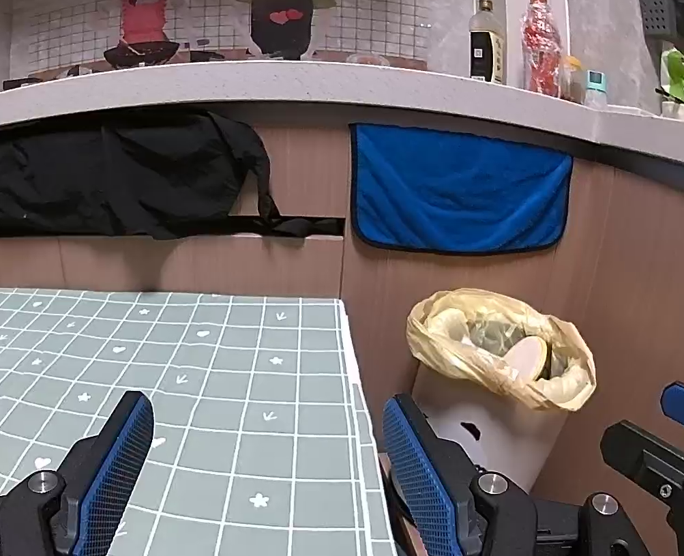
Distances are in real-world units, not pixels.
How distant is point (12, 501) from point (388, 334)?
61.8 centimetres

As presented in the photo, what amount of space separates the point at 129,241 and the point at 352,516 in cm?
49.0

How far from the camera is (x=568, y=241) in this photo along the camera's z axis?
63.7 cm

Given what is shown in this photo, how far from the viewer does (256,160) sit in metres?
0.52

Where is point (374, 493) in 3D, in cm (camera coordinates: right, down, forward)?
(3.1, 17.0, 30.4)

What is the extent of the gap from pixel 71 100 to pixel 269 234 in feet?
1.13

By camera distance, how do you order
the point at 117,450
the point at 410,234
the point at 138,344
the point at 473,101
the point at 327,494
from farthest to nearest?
the point at 410,234 → the point at 473,101 → the point at 138,344 → the point at 327,494 → the point at 117,450

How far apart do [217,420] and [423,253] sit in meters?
0.38

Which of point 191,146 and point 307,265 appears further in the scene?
point 307,265

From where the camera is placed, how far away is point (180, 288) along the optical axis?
59.4cm

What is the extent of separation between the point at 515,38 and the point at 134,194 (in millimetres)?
917

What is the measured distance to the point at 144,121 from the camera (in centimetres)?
49.5

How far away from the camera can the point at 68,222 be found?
0.52m

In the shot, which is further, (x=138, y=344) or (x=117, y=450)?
(x=138, y=344)

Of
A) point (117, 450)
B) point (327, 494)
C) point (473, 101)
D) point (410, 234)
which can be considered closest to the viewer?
point (117, 450)

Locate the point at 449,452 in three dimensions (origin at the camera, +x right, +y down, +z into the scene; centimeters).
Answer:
(2.7, 4.1, 9.2)

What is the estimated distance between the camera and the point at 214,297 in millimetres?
587

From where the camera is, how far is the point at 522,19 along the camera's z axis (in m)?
0.76

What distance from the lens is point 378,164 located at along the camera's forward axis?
545 millimetres

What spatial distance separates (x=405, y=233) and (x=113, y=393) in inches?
16.76

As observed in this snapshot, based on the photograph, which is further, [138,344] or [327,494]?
[138,344]

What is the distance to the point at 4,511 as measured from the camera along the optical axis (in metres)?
0.05

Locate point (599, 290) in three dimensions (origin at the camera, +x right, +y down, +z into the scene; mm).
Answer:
(424, 19, 595)
